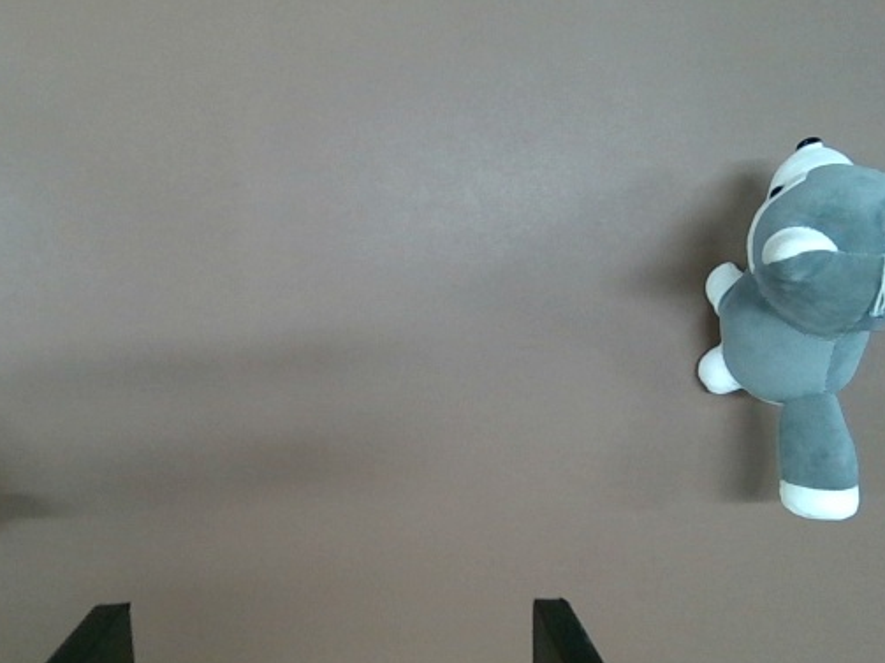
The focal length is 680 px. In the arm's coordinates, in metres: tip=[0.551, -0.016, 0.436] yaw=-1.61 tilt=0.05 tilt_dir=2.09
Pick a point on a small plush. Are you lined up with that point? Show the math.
Small plush: at (841, 248)
Going straight down, the gripper lands at: (381, 362)
Error right in the image ≈ 0.299 m
Error up in the image ≈ 0.091 m
Image right, in the arm's axes = (cos(yaw), sin(yaw)) = (cos(-1.61), sin(-1.61)) = (-0.039, -0.999)
Image up, in the arm's axes = (-sin(yaw), cos(yaw)) = (0.999, -0.039)
Move = error right · image right + error up · image up = 0.299 · (-0.039, -0.999) + 0.091 · (0.999, -0.039) = (0.079, -0.302) m
Target = tip + move = (0.551, -0.016) + (0.079, -0.302) = (0.630, -0.318) m
Distance to move = √(0.079² + (-0.302)²) = 0.312 m
Lined up (within 0.02 m)? 0.312 ≥ 0.02, so no
